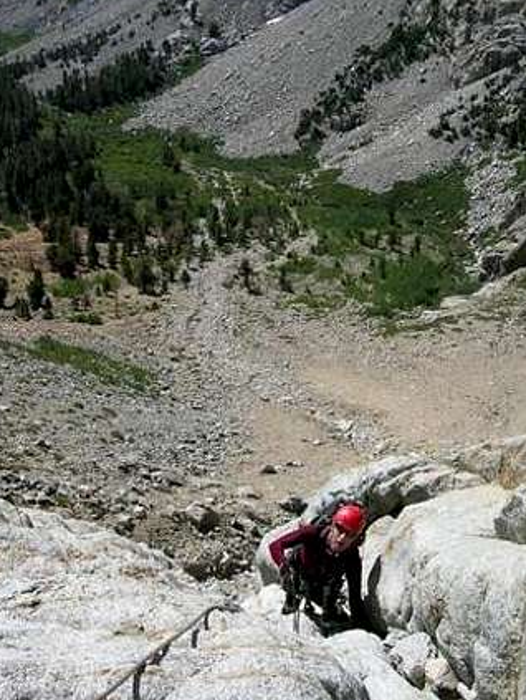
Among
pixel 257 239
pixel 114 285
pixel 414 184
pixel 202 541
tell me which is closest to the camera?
pixel 202 541

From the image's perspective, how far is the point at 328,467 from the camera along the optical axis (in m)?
19.0

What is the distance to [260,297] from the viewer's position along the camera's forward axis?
33.6m

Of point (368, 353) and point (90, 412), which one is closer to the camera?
point (90, 412)

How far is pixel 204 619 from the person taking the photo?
6148 mm

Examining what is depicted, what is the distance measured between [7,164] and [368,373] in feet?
137

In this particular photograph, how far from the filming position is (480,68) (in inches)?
2492

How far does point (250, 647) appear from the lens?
562cm

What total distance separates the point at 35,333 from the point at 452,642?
21527 millimetres

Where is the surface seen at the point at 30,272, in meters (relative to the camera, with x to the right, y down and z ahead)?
(-10.64, -3.58, 34.71)

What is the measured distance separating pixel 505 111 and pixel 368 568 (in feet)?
168

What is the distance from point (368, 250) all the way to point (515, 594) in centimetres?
3299

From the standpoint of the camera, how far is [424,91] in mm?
67701

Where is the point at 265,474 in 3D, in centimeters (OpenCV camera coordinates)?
(8, 313, 1852)

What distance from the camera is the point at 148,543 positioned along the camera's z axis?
1384 centimetres

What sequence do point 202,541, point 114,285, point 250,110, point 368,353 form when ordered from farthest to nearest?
1. point 250,110
2. point 114,285
3. point 368,353
4. point 202,541

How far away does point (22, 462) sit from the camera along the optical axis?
15.4 m

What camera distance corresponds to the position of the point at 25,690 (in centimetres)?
469

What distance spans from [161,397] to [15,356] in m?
4.36

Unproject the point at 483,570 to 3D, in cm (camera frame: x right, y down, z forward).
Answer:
(243, 242, 789)

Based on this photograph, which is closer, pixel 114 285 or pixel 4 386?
pixel 4 386

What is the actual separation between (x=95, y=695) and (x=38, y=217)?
43507 millimetres
